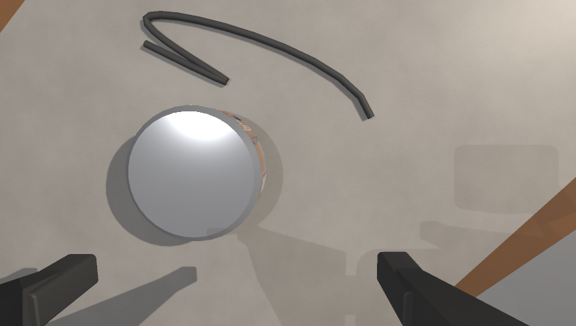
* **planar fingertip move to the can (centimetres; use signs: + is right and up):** [-3.9, +2.2]
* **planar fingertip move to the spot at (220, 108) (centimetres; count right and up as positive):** [-3.1, +6.1]
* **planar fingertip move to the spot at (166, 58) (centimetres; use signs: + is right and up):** [-6.6, +9.5]
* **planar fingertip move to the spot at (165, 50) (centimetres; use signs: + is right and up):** [-6.7, +10.0]
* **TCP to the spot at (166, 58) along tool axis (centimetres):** 11.1
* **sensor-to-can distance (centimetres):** 18.0
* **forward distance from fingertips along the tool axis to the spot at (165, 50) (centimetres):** 11.0
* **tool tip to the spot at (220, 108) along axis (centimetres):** 11.3
